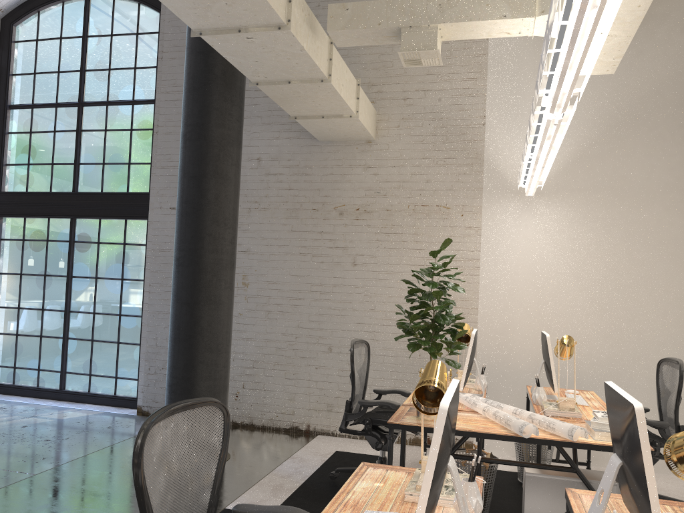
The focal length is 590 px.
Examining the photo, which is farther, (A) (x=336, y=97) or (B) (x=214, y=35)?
(A) (x=336, y=97)

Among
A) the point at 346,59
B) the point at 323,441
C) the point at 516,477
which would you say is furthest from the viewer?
the point at 346,59

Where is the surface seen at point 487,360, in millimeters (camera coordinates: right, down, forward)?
(1377, 897, 5612)

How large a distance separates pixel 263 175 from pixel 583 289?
3375 millimetres

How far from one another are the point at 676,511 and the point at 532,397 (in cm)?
194

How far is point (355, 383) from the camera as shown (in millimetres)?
4310

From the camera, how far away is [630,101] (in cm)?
541

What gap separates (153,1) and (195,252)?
387 centimetres

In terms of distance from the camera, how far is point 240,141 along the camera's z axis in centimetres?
512

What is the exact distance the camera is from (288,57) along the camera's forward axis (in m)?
3.93

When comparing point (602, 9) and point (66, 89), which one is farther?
point (66, 89)

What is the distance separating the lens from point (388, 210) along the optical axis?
19.4 feet

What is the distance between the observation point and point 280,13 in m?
3.35

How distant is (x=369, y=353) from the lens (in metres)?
4.82

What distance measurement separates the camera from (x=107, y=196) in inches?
278

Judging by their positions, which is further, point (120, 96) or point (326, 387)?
point (120, 96)

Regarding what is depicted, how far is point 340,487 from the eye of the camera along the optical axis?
175 inches

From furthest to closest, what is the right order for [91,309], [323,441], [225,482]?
[91,309]
[323,441]
[225,482]

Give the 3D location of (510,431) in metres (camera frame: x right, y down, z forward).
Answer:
(0.93, 0.91, 3.26)

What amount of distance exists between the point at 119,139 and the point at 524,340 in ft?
16.9

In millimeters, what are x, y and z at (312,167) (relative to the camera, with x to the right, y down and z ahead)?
(-302, -1014, 6148)

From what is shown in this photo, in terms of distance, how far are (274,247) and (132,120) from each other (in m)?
2.52

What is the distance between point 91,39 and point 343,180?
3840 mm
